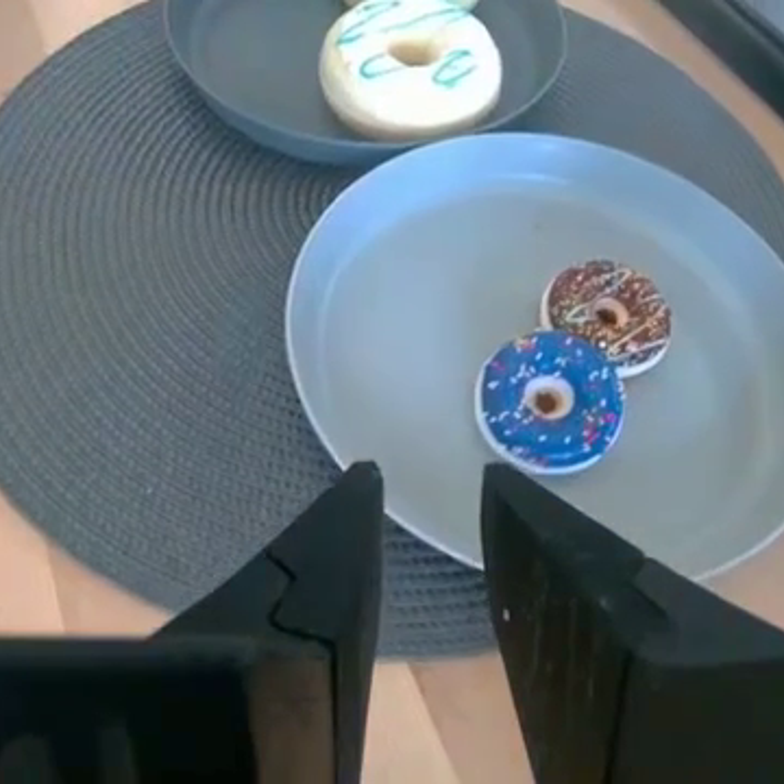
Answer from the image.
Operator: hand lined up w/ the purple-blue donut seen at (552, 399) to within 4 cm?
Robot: No.
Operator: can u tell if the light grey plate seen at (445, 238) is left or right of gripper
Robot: right
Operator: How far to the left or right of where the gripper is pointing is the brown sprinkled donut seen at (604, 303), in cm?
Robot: 7.7 right
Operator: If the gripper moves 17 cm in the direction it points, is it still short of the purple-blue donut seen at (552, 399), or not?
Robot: No.
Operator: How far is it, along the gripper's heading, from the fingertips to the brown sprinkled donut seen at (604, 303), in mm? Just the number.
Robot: 165
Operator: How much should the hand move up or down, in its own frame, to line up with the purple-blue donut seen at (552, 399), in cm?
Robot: 3.0 down
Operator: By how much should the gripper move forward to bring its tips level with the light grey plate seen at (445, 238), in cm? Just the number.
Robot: 20.0
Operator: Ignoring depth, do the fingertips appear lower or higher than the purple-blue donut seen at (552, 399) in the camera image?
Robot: Lower.
